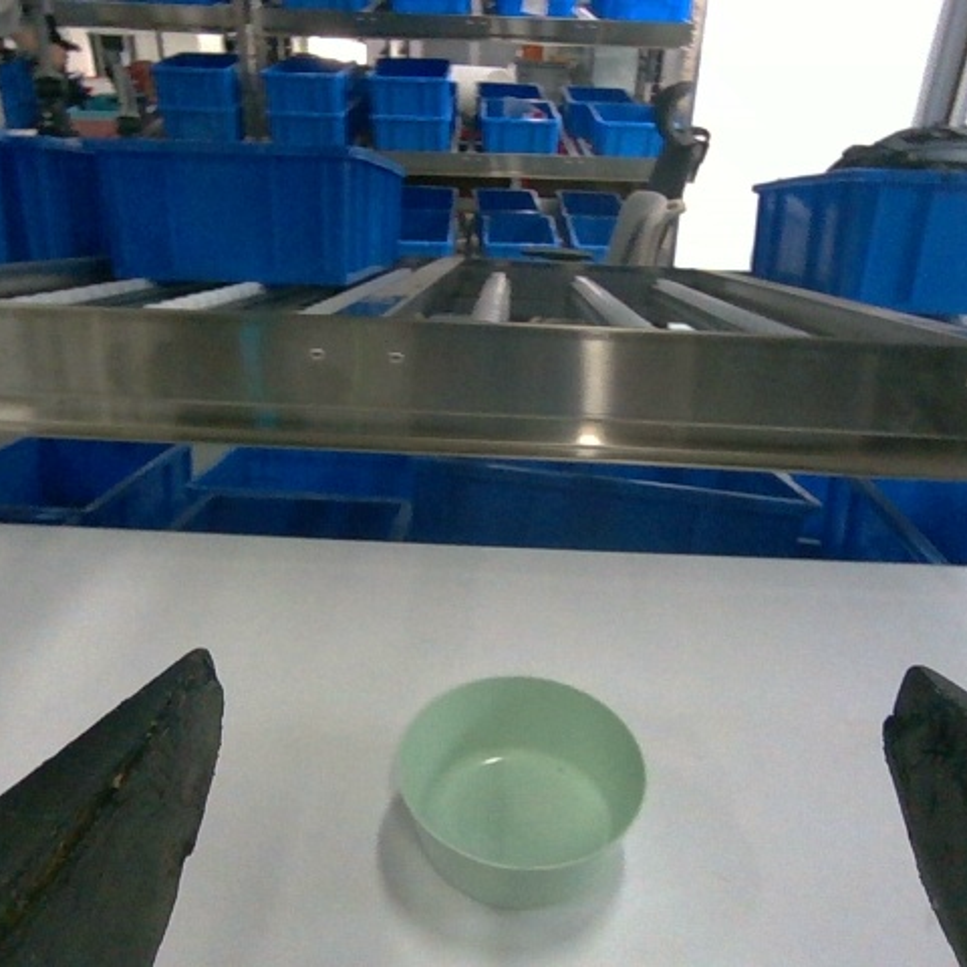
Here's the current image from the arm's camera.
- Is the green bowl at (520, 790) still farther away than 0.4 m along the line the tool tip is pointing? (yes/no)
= No.
